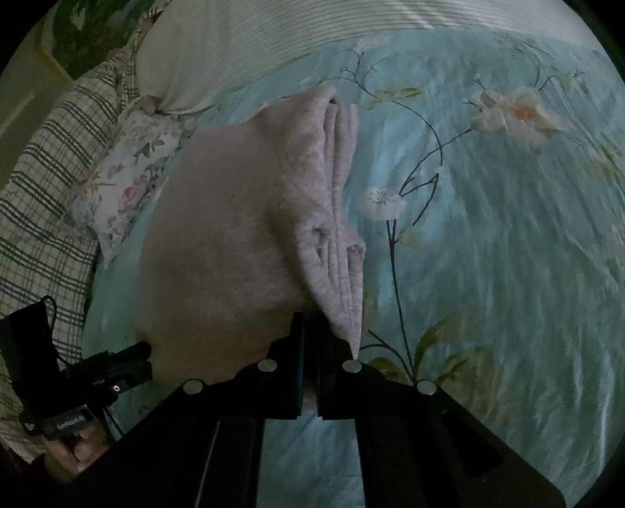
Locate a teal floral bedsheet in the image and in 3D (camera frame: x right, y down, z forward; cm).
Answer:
[508,242], at (10.8, -0.8, 9.9)

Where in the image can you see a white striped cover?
[273, 35]

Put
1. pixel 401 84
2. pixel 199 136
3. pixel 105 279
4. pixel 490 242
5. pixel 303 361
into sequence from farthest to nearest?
pixel 105 279, pixel 199 136, pixel 401 84, pixel 490 242, pixel 303 361

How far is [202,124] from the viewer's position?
0.485m

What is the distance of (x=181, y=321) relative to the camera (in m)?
0.141

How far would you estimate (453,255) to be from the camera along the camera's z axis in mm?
116

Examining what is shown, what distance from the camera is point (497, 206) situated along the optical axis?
0.112m

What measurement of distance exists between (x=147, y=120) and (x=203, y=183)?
1.941ft

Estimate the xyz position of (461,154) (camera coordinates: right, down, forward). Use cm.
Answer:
(11.6, -8.0, 14.5)

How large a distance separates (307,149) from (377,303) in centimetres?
9.9

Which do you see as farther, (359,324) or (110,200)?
(110,200)

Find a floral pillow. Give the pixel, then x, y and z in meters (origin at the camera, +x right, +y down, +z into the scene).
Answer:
(129,176), at (-0.448, -0.204, 0.446)

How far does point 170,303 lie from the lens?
15.1 cm

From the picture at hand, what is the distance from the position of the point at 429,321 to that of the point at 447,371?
0.028m

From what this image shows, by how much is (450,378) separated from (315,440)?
0.075m

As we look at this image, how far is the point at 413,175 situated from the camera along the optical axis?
15.8cm

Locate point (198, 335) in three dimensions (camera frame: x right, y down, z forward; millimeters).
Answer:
(-69, 47, 132)

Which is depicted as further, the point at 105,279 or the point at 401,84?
the point at 105,279

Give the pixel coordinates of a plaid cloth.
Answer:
(42,187)

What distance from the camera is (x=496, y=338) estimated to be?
8.2 centimetres

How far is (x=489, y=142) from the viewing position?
0.443 ft
